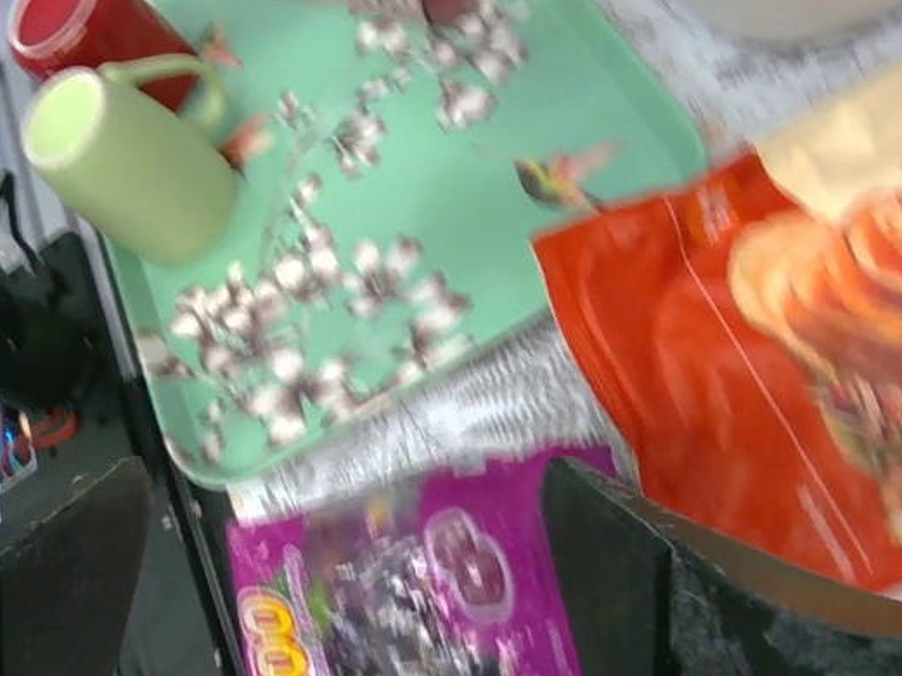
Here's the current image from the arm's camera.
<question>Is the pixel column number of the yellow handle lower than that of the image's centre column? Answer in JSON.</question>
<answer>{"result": "yes"}</answer>
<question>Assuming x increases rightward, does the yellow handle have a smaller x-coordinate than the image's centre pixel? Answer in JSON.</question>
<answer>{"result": "yes"}</answer>
